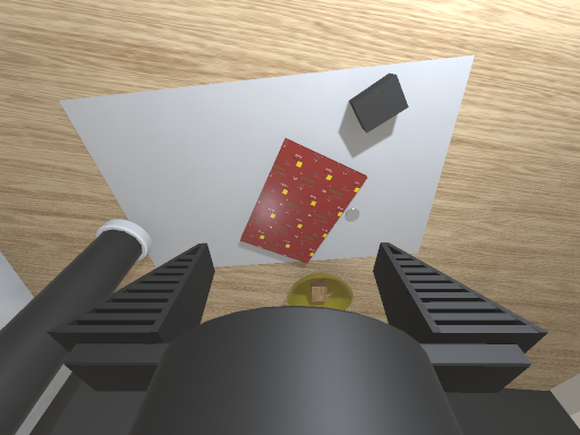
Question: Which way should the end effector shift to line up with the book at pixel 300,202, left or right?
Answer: Right.

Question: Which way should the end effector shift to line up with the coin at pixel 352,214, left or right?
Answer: Right.

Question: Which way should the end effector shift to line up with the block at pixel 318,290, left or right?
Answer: Right.

